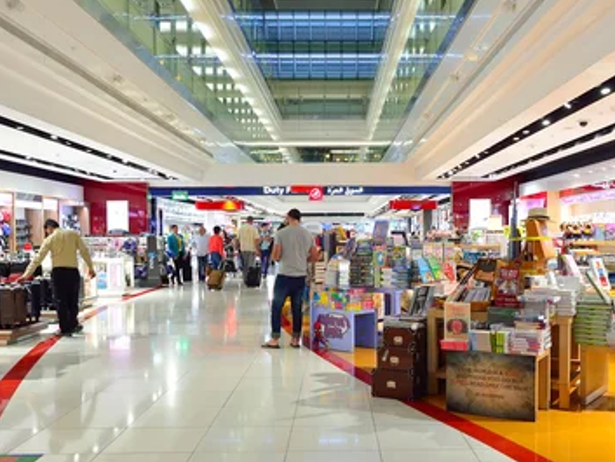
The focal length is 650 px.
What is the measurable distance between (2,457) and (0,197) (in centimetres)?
1410

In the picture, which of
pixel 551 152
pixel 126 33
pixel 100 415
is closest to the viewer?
pixel 100 415

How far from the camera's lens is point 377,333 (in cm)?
771

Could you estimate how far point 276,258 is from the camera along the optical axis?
7669 millimetres

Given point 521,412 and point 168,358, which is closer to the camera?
point 521,412

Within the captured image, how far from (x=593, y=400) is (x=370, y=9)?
1679 cm

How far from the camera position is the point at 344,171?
21.3 meters

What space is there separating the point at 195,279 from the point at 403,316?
1519cm

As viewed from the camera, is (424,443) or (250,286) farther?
(250,286)

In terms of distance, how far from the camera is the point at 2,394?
222 inches

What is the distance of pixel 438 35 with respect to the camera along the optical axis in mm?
11190

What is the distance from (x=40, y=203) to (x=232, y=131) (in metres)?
5.69

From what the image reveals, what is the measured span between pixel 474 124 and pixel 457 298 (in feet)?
27.5

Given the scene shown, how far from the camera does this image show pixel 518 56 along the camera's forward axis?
854 cm

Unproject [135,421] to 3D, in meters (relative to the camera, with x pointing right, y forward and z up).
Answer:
(-1.25, 4.75, -1.38)

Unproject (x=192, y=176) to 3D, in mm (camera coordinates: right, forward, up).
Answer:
(-3586, 20880, 1678)

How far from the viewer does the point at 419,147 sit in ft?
59.6

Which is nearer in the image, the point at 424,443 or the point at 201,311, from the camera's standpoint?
the point at 424,443

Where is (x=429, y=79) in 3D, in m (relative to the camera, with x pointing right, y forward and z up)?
(2.36, 12.53, 2.91)

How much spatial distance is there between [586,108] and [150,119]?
28.9ft

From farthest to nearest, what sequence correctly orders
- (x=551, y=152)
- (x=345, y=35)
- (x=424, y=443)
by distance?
(x=345, y=35) > (x=551, y=152) > (x=424, y=443)

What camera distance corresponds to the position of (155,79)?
1146 centimetres

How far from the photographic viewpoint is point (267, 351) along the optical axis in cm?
762
